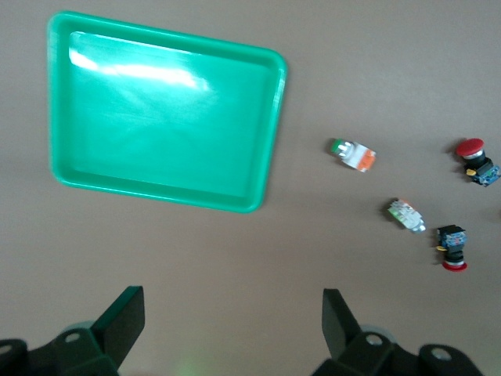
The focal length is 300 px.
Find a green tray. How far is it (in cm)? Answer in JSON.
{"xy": [156, 192], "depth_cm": 49.6}
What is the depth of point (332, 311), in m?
0.129
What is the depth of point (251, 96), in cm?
47.2
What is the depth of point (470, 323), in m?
0.620
